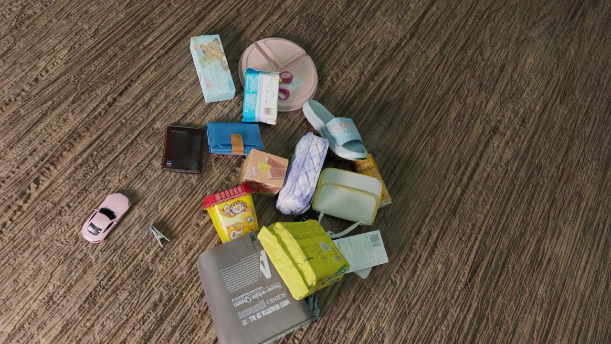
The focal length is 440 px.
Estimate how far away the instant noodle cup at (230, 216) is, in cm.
101.4
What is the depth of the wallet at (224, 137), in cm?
109.5
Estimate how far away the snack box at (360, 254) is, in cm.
109.1
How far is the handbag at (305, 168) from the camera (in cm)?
107.9
